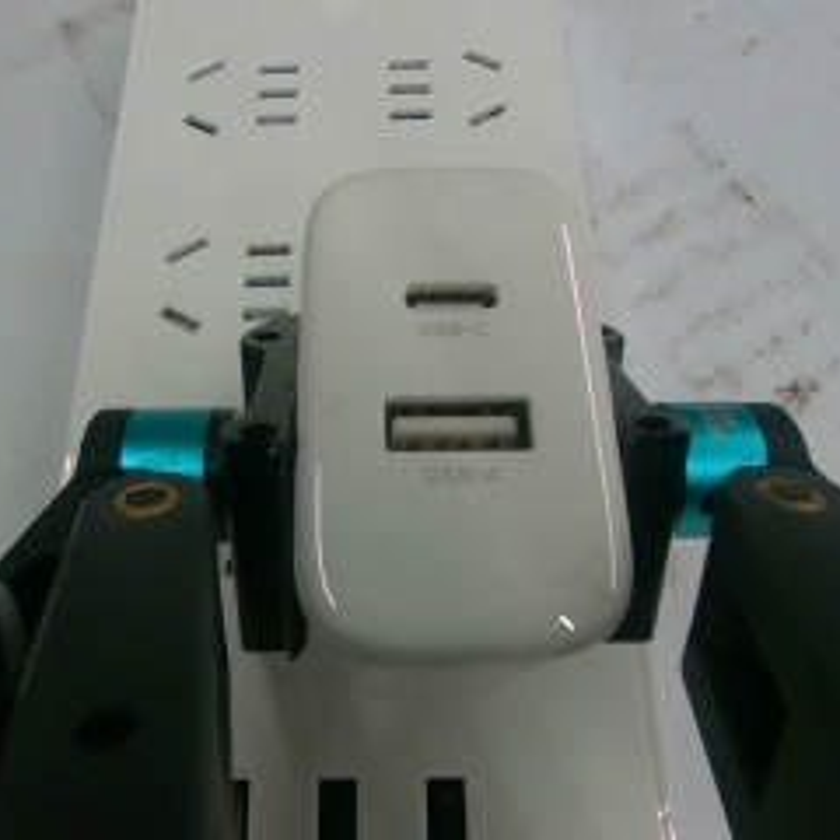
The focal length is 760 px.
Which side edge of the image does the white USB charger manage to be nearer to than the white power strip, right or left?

Right

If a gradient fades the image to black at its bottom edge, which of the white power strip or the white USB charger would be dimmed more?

The white USB charger

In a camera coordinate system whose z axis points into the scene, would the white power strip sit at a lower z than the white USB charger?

No

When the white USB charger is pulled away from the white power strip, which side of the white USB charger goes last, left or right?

Left

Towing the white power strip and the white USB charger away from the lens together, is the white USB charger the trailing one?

Yes

